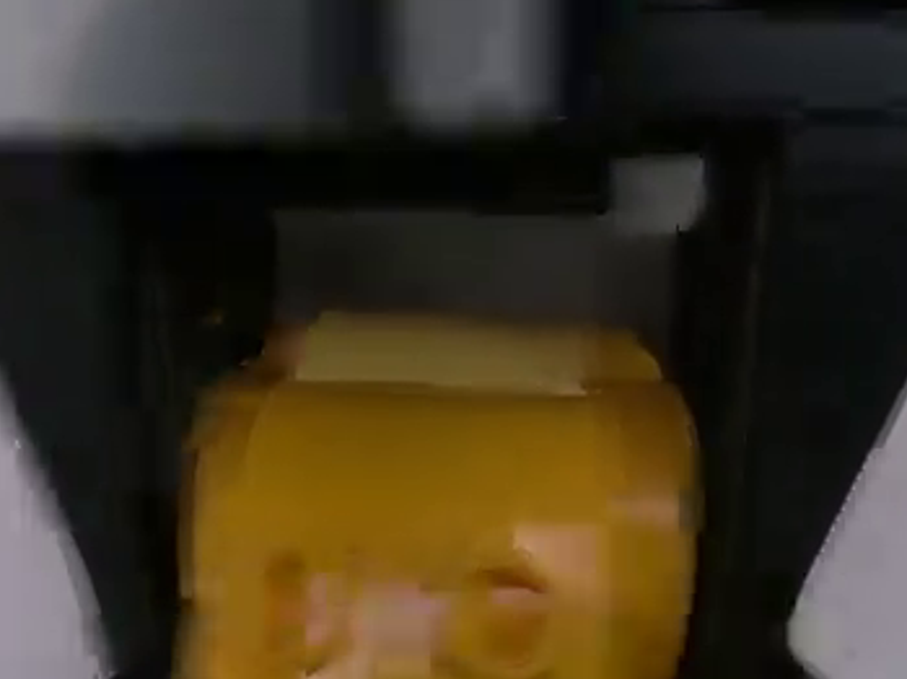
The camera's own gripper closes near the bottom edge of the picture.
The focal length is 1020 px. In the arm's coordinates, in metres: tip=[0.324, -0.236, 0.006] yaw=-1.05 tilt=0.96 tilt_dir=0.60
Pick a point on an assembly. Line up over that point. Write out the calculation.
Assembly: at (431, 623)
Spot straight below the gripper: (457, 659)
Gap right in the picture ≈ 0.000 m
Gap up in the picture ≈ 0.000 m
Picture right, in the arm's axes = (cos(yaw), sin(yaw)) = (cos(-1.05), sin(-1.05)) = (0.498, -0.867)
Picture up, in the arm's axes = (-sin(yaw), cos(yaw)) = (0.867, 0.498)
Move = gap right × picture right + gap up × picture up = 0.000 × (0.498, -0.867) + 0.000 × (0.867, 0.498) = (0.000, 0.000) m
Goal = tip + move = (0.324, -0.236) + (0.000, 0.000) = (0.324, -0.236) m
Length of the move = √(0.000² + 0.000²) = 0.000 m
Already lined up (within 0.02 m)? 0.000 < 0.02, so yes
